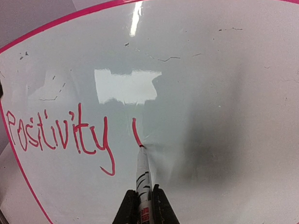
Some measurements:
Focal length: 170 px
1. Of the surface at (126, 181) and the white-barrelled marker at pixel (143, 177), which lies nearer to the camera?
The white-barrelled marker at pixel (143, 177)
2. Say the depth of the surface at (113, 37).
123 millimeters
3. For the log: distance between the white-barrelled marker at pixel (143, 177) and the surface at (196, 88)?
76 millimeters
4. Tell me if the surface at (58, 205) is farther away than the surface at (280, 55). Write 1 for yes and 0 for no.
1
